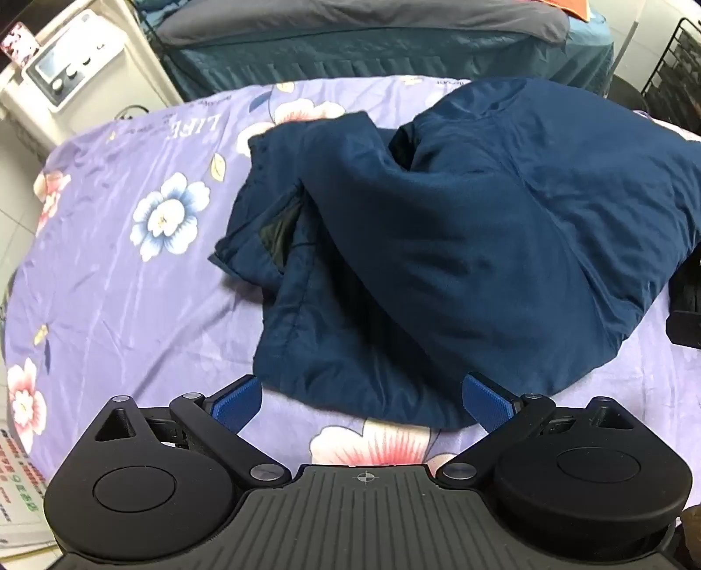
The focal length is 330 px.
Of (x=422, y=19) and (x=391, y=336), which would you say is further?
(x=422, y=19)

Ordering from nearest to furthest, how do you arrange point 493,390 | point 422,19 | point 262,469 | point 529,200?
1. point 262,469
2. point 493,390
3. point 529,200
4. point 422,19

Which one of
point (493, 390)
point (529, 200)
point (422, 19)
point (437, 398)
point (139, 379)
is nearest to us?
point (493, 390)

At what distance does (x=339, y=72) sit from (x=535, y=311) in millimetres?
960

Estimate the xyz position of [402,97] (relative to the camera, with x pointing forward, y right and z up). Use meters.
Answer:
(0.413, 0.058, 0.293)

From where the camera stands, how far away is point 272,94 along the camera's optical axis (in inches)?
17.27

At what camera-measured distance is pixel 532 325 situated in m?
0.18

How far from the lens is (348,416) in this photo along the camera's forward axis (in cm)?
27.5

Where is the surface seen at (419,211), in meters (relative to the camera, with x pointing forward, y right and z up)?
(0.149, 0.026, 0.041)

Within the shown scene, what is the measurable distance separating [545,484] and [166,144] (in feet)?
1.93

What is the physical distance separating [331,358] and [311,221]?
0.12 metres

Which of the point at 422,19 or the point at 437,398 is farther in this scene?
the point at 422,19

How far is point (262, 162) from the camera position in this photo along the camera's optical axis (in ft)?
1.04

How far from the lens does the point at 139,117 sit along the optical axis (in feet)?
1.53

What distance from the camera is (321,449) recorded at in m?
0.27

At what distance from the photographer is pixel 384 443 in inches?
10.44

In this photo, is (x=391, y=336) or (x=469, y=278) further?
(x=391, y=336)

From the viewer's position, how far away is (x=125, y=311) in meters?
0.34

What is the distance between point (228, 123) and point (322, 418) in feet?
1.43

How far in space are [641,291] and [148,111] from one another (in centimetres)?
102.0

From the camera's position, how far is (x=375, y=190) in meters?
0.15

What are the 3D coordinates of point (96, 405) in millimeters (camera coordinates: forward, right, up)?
(300, -341, -136)

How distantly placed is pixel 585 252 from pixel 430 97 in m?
0.32
